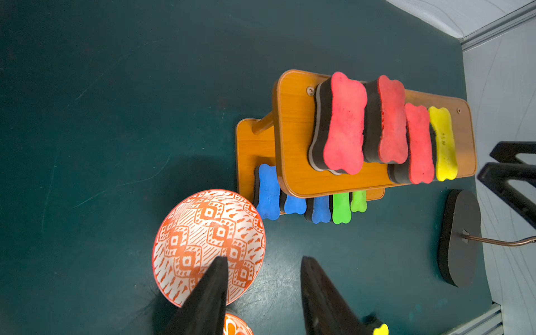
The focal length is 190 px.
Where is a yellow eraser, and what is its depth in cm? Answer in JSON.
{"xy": [440, 114], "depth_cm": 18.6}
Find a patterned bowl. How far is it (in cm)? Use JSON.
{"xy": [213, 226], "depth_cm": 23.9}
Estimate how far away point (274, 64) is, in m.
0.307
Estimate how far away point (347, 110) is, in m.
0.141
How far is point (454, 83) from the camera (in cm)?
52.4
